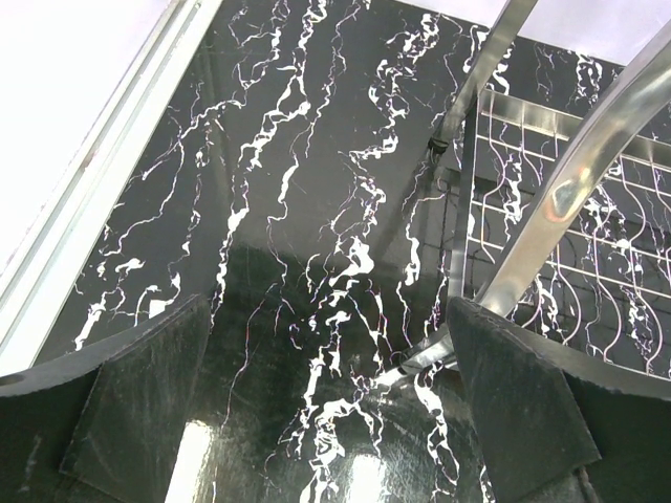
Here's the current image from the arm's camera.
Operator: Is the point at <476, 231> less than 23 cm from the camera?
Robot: no
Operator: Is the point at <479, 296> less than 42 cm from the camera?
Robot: yes
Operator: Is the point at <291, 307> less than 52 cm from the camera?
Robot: yes
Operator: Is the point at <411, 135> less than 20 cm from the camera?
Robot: no
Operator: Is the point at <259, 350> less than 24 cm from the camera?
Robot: no
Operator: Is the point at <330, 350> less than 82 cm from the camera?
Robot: yes
